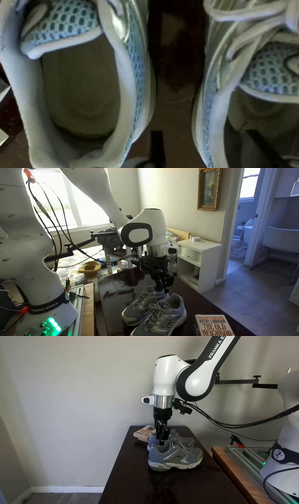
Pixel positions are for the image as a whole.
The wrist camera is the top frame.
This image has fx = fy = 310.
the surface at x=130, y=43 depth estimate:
14.9 centimetres
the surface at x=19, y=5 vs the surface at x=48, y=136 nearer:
the surface at x=19, y=5
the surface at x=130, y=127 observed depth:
16.9 centimetres
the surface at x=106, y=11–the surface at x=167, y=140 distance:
16.0 centimetres
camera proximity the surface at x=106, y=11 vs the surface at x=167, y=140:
the surface at x=106, y=11
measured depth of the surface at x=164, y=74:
25.7 centimetres
